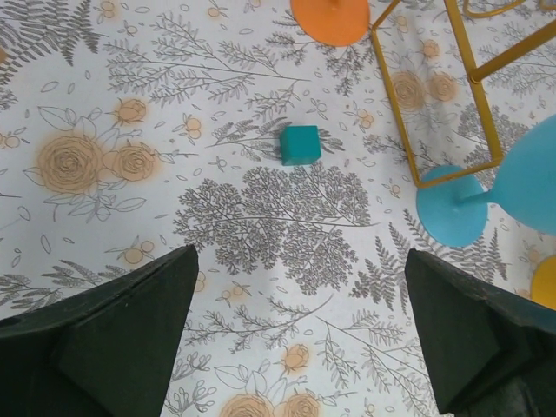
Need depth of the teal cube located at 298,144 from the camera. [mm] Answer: Around 281 millimetres.
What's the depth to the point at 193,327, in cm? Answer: Around 27.0 centimetres.
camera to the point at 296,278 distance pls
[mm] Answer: Depth: 289 millimetres.
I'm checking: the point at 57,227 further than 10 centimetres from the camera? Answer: yes
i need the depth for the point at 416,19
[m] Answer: Close to 0.350 metres.
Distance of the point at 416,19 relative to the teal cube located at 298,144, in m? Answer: ~0.192 metres
